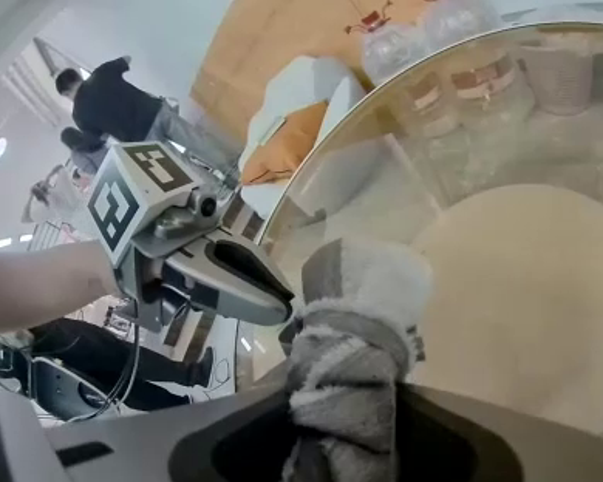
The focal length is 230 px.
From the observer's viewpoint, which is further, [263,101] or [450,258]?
[263,101]

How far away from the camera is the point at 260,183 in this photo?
4.187 ft

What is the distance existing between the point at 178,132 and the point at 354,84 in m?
1.663

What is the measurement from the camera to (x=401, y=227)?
48.0 cm

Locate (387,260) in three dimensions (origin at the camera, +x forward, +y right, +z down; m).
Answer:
(0.105, 0.041, 0.009)

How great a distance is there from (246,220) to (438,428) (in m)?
1.736

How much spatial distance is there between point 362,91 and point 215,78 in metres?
1.184

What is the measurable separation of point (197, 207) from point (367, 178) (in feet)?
1.140

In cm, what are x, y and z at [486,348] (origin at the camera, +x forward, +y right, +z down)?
(25.8, 27.5, 15.9)

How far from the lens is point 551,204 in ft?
0.870

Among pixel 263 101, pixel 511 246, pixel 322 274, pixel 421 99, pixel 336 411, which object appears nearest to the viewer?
pixel 336 411

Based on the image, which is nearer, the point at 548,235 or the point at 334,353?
the point at 334,353

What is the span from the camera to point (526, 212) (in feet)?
0.977

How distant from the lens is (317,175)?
15.99 inches

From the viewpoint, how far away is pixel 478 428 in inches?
1.78

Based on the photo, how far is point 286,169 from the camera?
38.91 inches

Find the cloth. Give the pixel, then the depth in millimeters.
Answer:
(344, 339), 86 millimeters

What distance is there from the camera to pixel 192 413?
6.4 cm
